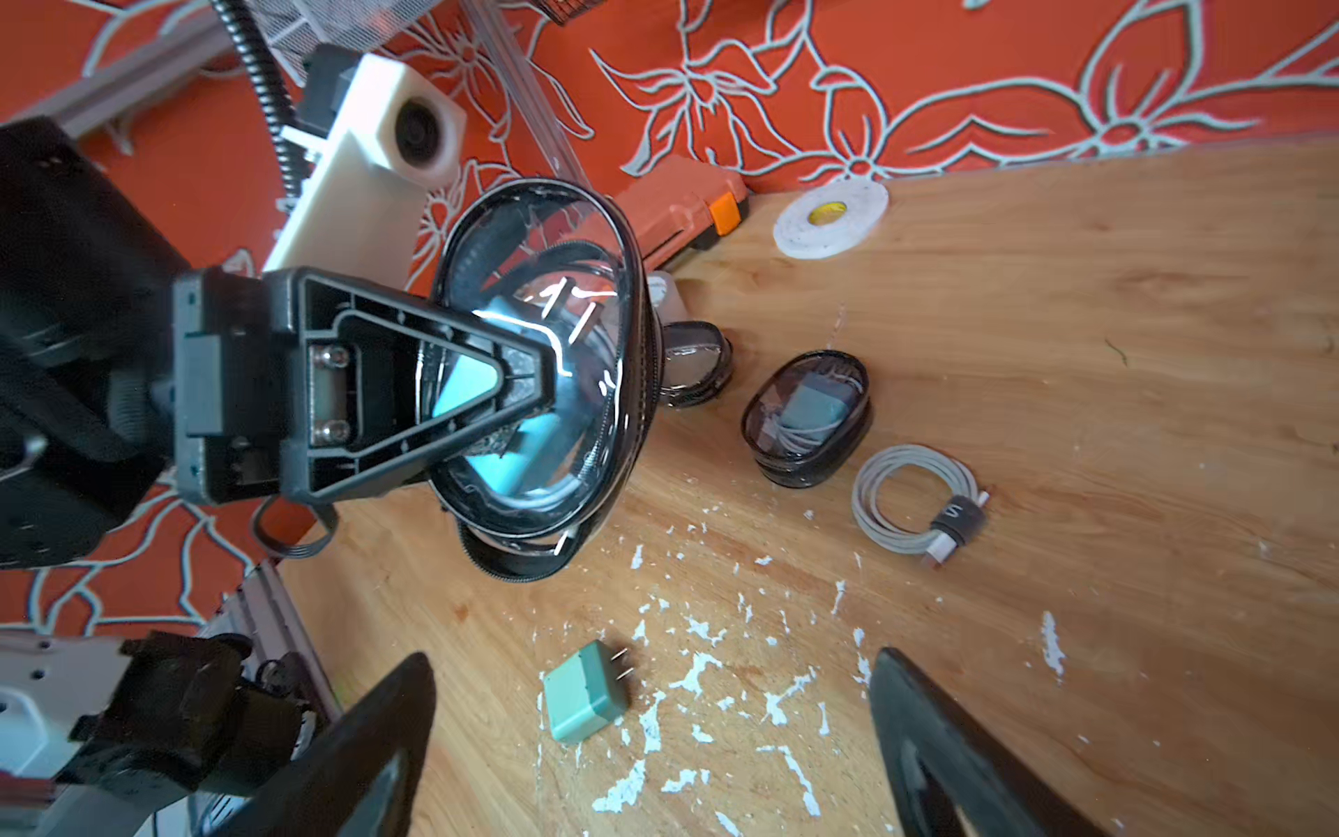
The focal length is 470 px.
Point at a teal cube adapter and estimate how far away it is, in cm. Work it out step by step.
Position in the image: (583, 690)
Edge pixels: (549, 716), (614, 674)
Size in the image = √((614 − 549)² + (716 − 674)²) = 77 px
True size ≈ 4.7 cm
Depth = focal length × true size ÷ size in the image = 470 × 4.7 ÷ 77 = 28.7 cm
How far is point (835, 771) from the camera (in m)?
0.244
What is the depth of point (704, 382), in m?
0.434
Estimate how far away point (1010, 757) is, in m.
0.067
